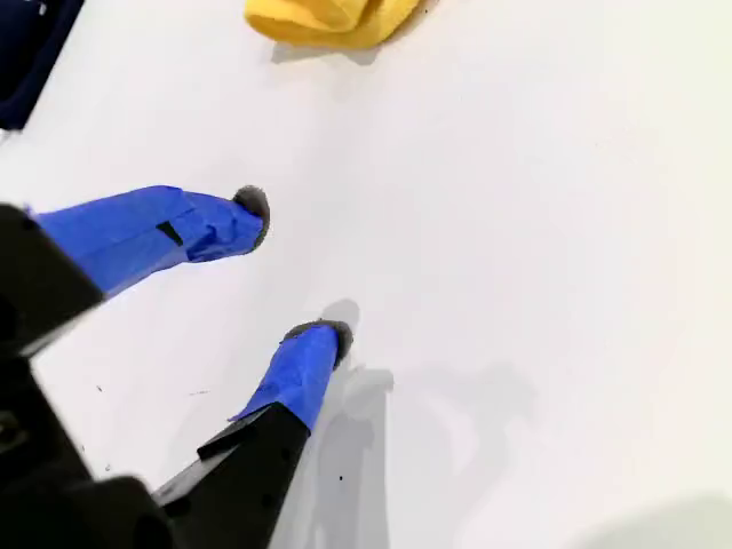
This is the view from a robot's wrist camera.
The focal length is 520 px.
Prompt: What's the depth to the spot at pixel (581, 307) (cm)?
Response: Approx. 12.5cm.

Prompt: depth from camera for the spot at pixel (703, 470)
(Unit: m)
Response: Approx. 0.102m.

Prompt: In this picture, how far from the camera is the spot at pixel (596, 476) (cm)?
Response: Approx. 11.3cm.

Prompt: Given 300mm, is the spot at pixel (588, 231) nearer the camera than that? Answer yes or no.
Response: Yes.

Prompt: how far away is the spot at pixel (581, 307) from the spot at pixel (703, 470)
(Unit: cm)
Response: Approx. 4.1cm.

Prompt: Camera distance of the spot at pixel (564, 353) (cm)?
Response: Approx. 12.4cm.

